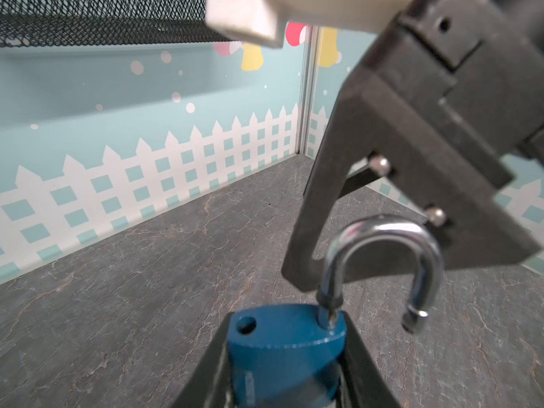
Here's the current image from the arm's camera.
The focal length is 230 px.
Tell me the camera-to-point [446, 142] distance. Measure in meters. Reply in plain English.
In this image, the depth of point [446, 142] is roughly 0.054 meters.
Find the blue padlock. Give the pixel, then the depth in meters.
[284, 342], 0.068 meters
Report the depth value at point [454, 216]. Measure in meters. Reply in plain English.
The range from the camera to point [454, 216] is 0.061 meters.
